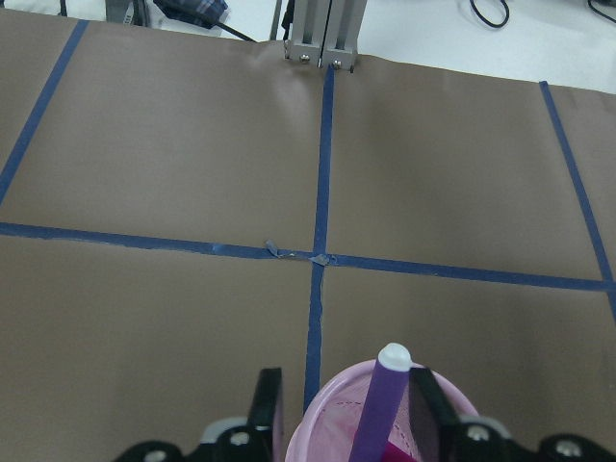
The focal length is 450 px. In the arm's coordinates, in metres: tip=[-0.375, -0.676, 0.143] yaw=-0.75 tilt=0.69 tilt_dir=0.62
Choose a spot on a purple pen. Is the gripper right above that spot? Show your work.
Purple pen: pixel (395, 363)
Spot straight below the gripper: (324, 415)
Error right in the image ≈ 0.028 m
Error up in the image ≈ 0.018 m
Image right, in the arm's axes = (cos(yaw), sin(yaw)) = (cos(-0.75), sin(-0.75)) = (0.732, -0.682)
Image up, in the arm's axes = (-sin(yaw), cos(yaw)) = (0.682, 0.732)
Move = error right × image right + error up × image up = 0.028 × (0.732, -0.682) + 0.018 × (0.682, 0.732) = (0.033, -0.006) m
New position = tip + move = (-0.375, -0.676) + (0.033, -0.006) = (-0.342, -0.682) m
Length of the move = √(0.033² + (-0.006)²) = 0.034 m
Lined up (within 0.02 m)? 0.034 ≥ 0.02, so no
